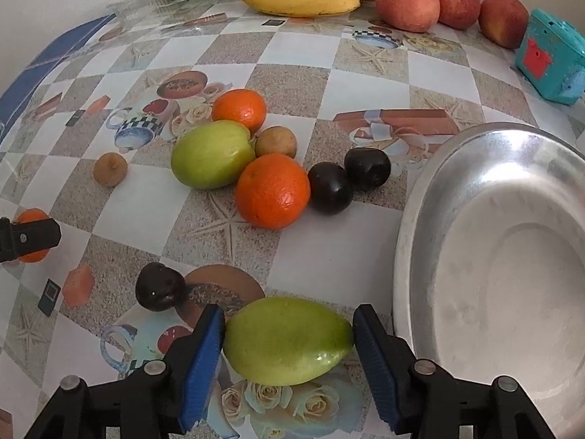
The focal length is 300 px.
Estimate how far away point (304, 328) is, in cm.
10.8
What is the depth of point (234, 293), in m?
0.151
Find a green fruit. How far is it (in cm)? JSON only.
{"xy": [280, 340], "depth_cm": 10.6}
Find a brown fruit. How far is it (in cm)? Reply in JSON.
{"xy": [275, 139], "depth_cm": 16.4}
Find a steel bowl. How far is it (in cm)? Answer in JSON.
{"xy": [522, 277], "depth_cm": 13.5}
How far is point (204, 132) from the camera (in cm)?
15.2
